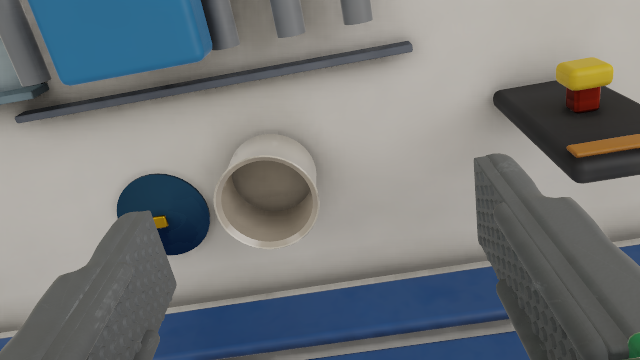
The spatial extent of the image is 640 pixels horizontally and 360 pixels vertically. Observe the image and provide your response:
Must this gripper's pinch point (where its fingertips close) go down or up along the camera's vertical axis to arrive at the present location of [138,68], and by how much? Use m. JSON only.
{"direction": "up", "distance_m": 0.108}

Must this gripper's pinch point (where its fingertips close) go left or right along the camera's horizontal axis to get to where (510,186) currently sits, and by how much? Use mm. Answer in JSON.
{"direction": "right", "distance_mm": 48}

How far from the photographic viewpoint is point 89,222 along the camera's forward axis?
0.613m

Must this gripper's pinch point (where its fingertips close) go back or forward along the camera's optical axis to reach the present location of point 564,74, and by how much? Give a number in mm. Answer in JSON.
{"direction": "forward", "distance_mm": 277}

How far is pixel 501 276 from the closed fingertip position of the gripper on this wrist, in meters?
0.054

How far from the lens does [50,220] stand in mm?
612

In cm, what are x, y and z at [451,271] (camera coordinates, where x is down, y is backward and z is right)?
(10.9, -60.5, 15.7)

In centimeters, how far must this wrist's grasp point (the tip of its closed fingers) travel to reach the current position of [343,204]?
45.0

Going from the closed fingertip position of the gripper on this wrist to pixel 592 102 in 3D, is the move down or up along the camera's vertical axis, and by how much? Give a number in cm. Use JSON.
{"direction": "up", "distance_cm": 8.0}

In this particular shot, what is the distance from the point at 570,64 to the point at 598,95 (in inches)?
1.39

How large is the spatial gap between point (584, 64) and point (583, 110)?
3.9 centimetres

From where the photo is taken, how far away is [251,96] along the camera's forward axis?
1.790 ft

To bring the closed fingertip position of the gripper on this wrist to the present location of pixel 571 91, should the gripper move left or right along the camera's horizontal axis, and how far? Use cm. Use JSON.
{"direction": "right", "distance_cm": 21.8}

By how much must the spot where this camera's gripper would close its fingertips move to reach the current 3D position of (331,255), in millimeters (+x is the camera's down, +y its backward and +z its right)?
(81, -480, 15)

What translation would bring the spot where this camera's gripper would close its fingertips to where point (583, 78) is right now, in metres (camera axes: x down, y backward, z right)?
(-0.097, -0.265, 0.218)

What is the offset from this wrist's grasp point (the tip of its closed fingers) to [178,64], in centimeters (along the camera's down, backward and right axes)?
(-11.2, -27.9, -11.9)

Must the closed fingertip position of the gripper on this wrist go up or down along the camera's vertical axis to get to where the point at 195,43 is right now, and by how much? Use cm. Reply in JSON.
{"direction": "up", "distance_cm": 12.7}

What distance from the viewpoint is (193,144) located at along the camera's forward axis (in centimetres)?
56.9

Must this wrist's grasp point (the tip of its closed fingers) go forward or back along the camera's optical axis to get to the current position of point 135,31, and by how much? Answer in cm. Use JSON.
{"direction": "forward", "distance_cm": 26.5}

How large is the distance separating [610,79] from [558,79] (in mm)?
40
